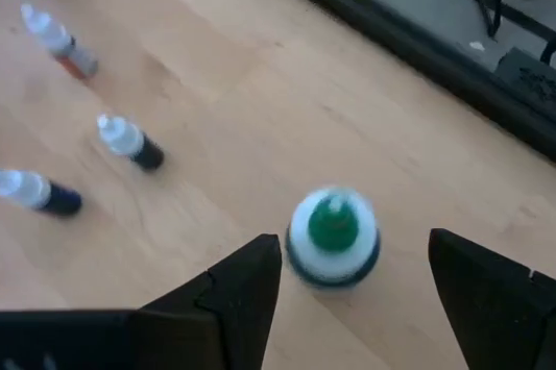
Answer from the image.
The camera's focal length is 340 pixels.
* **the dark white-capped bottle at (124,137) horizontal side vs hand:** left
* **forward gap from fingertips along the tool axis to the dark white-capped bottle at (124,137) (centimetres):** 8.7
